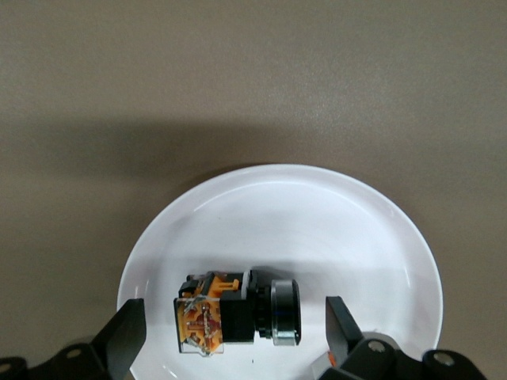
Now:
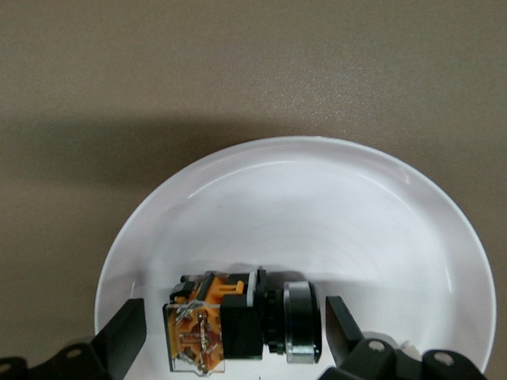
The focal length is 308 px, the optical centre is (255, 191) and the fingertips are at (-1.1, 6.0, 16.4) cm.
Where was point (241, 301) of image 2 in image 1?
[236, 295]
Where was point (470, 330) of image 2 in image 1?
[425, 318]
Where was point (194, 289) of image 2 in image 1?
[198, 286]
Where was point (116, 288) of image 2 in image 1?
[134, 284]
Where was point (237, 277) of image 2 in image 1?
[233, 276]
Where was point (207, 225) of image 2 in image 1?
[208, 232]
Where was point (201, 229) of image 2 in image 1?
[204, 235]
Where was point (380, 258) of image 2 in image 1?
[350, 258]
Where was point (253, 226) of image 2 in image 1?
[247, 234]
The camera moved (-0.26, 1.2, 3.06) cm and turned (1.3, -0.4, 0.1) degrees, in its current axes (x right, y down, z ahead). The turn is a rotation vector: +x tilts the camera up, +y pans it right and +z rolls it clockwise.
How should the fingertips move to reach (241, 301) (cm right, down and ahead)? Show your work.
Same point in image 1: (236, 295)
Lens distortion: small
Without the rotation = (236, 295) rotated by (-1.3, 0.4, -0.1) degrees = (238, 303)
Parallax in x = 238 - 241 = -3 px, too small to triangulate
Depth: about 13.0 cm
Right of the camera = (x - centre x) * depth / focal length = (241 - 255) * 13.0 / 308 = -0.6 cm
Down from the camera = (y - centre y) * depth / focal length = (301 - 191) * 13.0 / 308 = 4.6 cm
From the fingertips = (right, down, depth) - fingertips = (-0.6, 4.6, 13.0) - (-1.1, 6.0, 16.4) = (0.5, -1.4, -3.4) cm
Between the fingers? maybe
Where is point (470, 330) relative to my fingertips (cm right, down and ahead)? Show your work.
Same point in image 1: (425, 318)
Lens distortion: small
Without the rotation = (425, 318) rotated by (-1.3, 0.4, -0.1) degrees = (430, 326)
Parallax in x = 430 - 470 = -40 px
Pixels from centre = 430 - 255 = 175 px
Depth = (focal length * move right - pixels from centre * move ahead) / parallax = (308 * (-0.26) - 175 * 3.06) / (-40) = (-80.08 - 535.5) / (-40) = -615.58 / (-40) = 15.4 cm
Right of the camera: about 10.9 cm
Down from the camera: about 7.1 cm
From the fingertips = (right, down, depth) - fingertips = (10.9, 7.1, 15.4) - (-1.1, 6.0, 16.4) = (12.0, 1.1, -1.0) cm
Between the fingers? no
